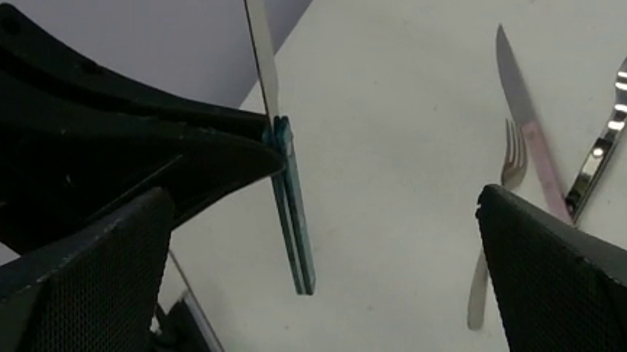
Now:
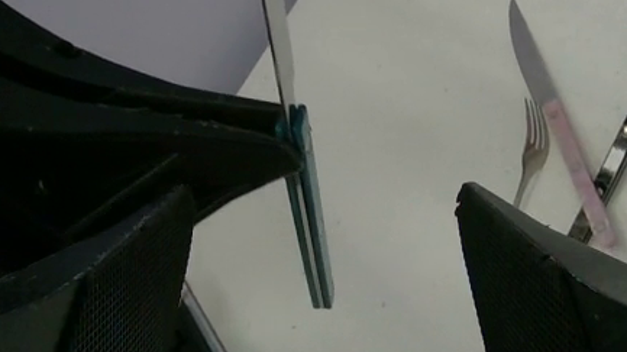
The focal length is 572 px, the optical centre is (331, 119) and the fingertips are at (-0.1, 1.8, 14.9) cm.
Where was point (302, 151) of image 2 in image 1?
[284, 154]
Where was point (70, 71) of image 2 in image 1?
[94, 85]
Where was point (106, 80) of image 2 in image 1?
[124, 93]
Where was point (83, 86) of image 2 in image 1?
[105, 97]
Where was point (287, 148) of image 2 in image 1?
[271, 151]
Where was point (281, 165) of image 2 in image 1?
[266, 166]
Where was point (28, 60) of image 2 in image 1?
[60, 76]
